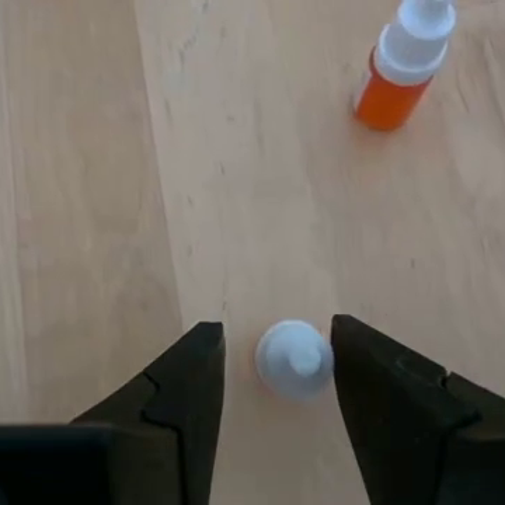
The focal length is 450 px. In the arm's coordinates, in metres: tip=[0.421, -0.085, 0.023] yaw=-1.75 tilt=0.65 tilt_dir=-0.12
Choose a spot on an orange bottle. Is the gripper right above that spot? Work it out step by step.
Orange bottle: pixel (400, 69)
Going straight down, the gripper lands at: (276, 340)
Offset right in the image ≈ 0.033 m
Offset up in the image ≈ 0.068 m
Image right, in the arm's axes = (cos(yaw), sin(yaw)) = (cos(-1.75), sin(-1.75)) = (-0.178, -0.984)
Image up, in the arm's axes = (-sin(yaw), cos(yaw)) = (0.984, -0.178)
Move = offset right × image right + offset up × image up = 0.033 × (-0.178, -0.984) + 0.068 × (0.984, -0.178) = (0.061, -0.045) m
New position = tip + move = (0.421, -0.085) + (0.061, -0.045) = (0.482, -0.130) m
Distance to move = √(0.061² + (-0.045)²) = 0.076 m
Lined up (within 0.02 m)? 0.076 ≥ 0.02, so no
